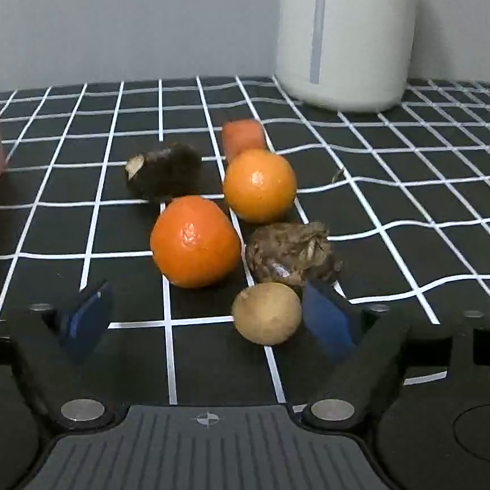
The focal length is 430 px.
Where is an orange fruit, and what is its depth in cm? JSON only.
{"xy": [194, 242], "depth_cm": 16.8}
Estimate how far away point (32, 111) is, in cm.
36.4
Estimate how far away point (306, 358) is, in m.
0.151
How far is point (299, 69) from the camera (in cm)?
35.2
